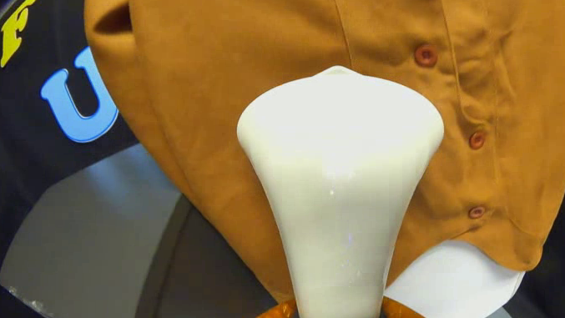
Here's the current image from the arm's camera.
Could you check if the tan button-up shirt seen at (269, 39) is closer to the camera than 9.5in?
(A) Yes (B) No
(A)
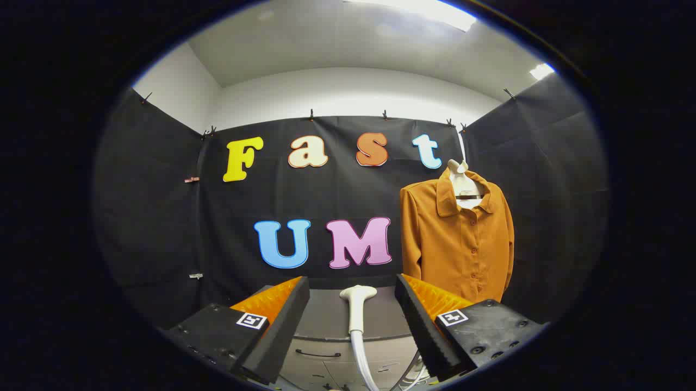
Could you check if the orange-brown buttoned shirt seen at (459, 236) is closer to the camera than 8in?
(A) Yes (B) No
(B)
